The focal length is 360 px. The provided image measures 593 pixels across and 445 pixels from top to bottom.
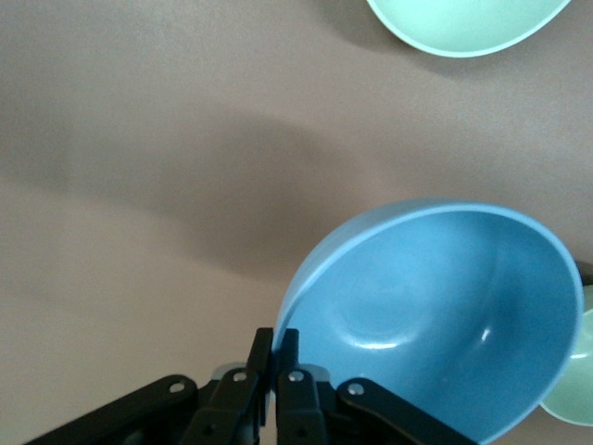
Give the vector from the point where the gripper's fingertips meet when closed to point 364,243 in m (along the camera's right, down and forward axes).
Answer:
(0.042, -0.054, 0.011)

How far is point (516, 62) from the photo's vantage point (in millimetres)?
257

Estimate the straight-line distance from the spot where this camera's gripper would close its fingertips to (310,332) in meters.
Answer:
0.027

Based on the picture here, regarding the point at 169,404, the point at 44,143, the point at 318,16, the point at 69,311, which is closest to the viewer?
the point at 169,404

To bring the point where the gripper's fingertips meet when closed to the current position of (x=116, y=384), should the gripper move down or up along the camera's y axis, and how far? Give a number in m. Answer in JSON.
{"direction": "down", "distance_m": 0.110}

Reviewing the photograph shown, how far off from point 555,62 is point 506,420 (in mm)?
243

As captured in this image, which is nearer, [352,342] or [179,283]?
[352,342]

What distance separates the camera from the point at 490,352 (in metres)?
0.182

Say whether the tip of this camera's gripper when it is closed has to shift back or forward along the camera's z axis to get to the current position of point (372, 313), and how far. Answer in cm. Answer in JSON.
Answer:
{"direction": "forward", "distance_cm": 3.1}

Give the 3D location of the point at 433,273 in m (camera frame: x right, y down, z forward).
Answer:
(0.070, 0.025, 0.186)

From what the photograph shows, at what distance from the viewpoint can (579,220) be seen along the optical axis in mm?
299

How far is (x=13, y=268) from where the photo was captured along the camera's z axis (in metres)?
0.339

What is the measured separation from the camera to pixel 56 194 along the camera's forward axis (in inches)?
12.15

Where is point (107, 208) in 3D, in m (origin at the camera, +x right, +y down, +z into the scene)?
(-0.167, -0.016, 0.312)

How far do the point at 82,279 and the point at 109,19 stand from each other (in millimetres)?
228

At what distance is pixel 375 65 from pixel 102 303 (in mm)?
328

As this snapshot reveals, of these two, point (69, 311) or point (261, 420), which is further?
point (69, 311)

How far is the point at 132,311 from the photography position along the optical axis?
352 millimetres

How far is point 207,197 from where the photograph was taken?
30.5cm

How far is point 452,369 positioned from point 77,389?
40.2cm

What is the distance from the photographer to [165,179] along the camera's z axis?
0.300 metres

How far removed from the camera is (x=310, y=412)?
0.306ft

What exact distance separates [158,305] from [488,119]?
0.332 metres

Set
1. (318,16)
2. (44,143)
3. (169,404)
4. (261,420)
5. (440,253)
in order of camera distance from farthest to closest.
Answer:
(44,143)
(318,16)
(440,253)
(261,420)
(169,404)

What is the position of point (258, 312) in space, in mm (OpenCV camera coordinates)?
(-39, 83, 346)

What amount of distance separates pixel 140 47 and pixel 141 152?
0.078 metres

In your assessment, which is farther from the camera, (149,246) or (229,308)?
(229,308)
